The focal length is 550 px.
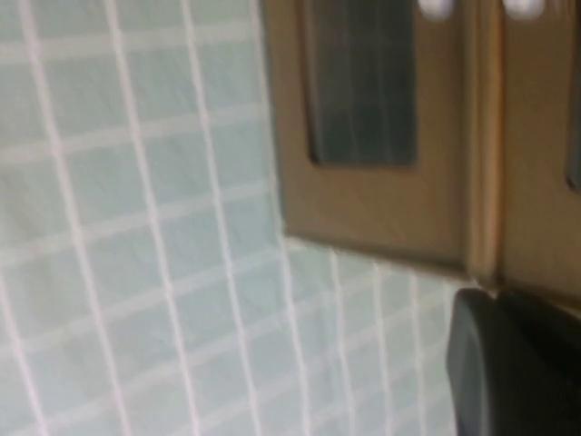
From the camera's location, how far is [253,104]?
1.037 feet

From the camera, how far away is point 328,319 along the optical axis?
37.5cm

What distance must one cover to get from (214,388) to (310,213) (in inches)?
4.72

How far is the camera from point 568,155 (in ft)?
0.64

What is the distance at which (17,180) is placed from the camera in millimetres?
251

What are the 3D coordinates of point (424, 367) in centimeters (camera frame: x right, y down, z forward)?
(11.5, 11.7, 44.9)

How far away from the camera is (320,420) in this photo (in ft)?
1.27

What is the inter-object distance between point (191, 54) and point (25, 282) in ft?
0.46

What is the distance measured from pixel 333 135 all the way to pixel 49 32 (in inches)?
5.74

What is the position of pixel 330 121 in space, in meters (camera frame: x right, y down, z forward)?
(0.026, -0.056, 0.296)

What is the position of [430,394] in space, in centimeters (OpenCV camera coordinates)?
(12.3, 14.3, 46.1)

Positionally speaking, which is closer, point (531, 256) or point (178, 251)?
point (531, 256)

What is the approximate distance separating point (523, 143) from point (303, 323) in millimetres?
198

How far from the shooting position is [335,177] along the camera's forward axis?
29.1 centimetres

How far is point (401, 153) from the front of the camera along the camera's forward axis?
25.7 cm

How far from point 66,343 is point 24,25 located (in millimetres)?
150

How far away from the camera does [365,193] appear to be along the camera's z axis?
276 mm

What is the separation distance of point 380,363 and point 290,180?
0.18 metres

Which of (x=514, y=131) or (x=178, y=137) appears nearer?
(x=514, y=131)

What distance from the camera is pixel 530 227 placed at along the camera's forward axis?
21.2 centimetres

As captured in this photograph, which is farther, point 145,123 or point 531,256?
point 145,123
